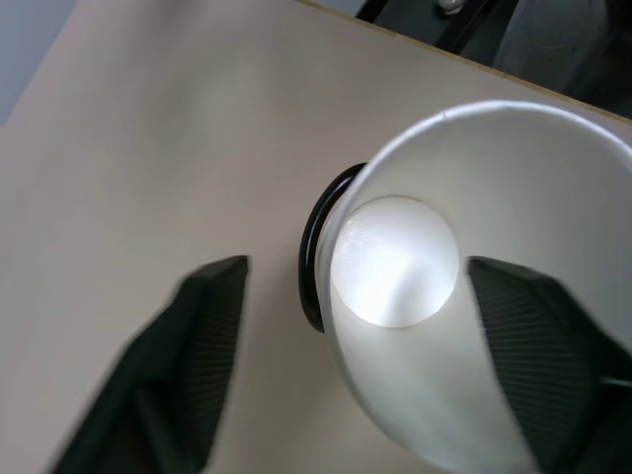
The point at [397, 55] sits 10.9 inches from the camera.
Of the point at [584, 323] and the point at [421, 265], the one sitting further away is the point at [421, 265].
The distance from the camera to the point at [438, 242] is 6.9 inches.
